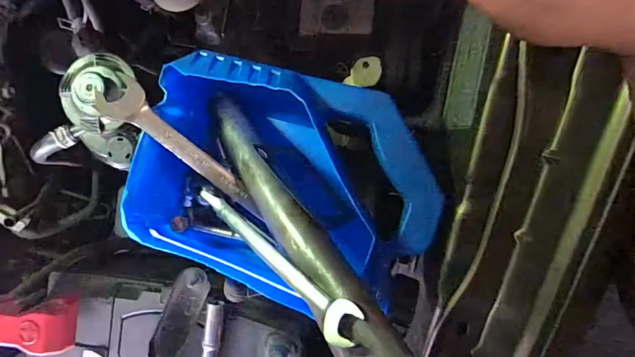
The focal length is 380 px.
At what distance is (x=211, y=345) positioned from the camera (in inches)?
12.29

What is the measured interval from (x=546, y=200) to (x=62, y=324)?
14.55 inches

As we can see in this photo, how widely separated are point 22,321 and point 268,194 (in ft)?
0.764

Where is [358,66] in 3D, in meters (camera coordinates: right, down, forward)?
(0.034, -0.098, 0.349)

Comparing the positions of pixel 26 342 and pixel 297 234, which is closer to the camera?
pixel 297 234

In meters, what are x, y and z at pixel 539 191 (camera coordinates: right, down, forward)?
(0.122, 0.008, 0.234)

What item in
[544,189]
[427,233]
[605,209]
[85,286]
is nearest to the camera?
[605,209]

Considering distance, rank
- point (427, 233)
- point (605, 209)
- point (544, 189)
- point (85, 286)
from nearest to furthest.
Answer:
point (605, 209) → point (544, 189) → point (427, 233) → point (85, 286)

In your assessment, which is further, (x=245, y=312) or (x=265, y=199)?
(x=245, y=312)

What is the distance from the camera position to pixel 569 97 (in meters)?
0.225

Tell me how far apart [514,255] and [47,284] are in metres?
0.398

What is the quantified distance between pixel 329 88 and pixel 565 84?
132 millimetres

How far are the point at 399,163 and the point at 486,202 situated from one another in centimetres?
5.6

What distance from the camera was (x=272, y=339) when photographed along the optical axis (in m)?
0.323

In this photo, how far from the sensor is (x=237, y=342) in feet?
1.076

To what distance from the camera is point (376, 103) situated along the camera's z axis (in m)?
0.266

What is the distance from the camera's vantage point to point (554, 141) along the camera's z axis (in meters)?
0.230

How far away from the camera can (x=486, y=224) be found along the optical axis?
24.7cm

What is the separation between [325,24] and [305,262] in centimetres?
21.4

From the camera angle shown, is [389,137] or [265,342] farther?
[265,342]

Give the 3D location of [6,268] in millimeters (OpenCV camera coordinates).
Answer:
(-464, 133, 511)

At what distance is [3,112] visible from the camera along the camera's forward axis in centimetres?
42.1

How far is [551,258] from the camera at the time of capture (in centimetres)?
22.0
